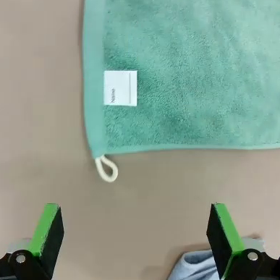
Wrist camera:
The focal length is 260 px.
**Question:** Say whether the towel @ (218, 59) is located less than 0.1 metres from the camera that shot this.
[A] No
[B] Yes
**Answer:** A

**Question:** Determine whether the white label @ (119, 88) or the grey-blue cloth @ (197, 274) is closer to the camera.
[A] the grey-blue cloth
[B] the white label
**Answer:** B

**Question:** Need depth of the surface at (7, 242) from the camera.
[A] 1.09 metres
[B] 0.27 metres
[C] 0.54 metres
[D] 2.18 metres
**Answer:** B

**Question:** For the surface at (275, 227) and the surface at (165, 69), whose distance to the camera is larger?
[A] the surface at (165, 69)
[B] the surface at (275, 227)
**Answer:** B

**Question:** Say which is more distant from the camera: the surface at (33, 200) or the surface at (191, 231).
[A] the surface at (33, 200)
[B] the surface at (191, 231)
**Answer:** B

